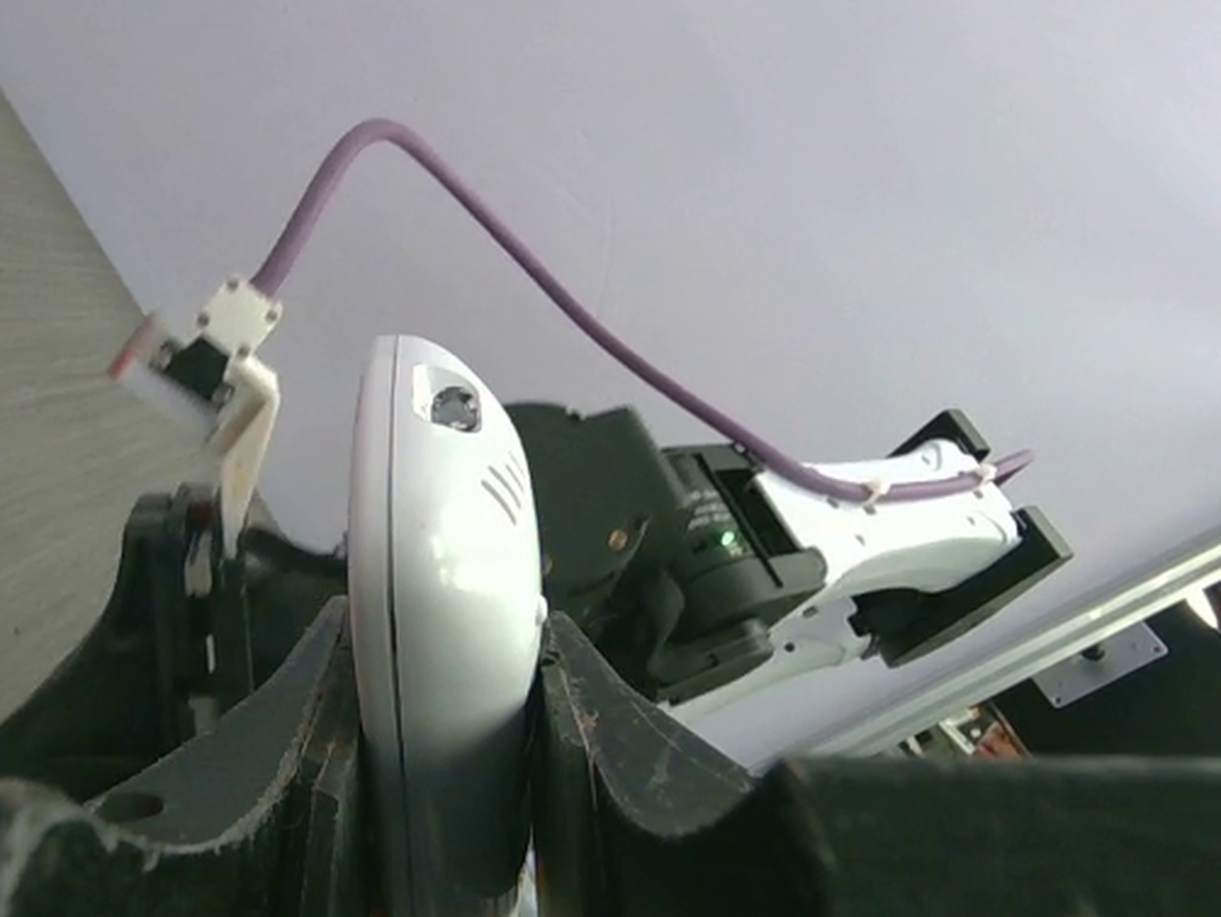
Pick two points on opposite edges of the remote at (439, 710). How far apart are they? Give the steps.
Real size ≈ 1.7 cm
Opposite edges: (361, 710), (526, 710)
Size in pixels = 526 - 361 = 165 px
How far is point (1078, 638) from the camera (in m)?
0.83
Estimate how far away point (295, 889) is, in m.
0.07
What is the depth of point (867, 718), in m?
0.86
